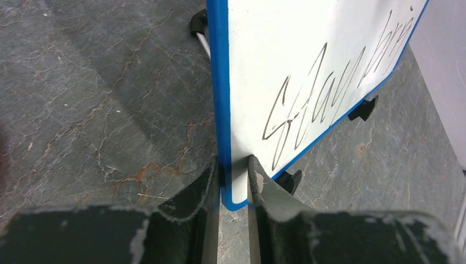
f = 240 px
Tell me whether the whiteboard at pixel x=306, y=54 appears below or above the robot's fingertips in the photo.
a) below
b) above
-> b)
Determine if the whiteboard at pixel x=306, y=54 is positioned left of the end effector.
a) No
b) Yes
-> a)
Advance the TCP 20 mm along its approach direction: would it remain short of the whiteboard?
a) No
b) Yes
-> b)
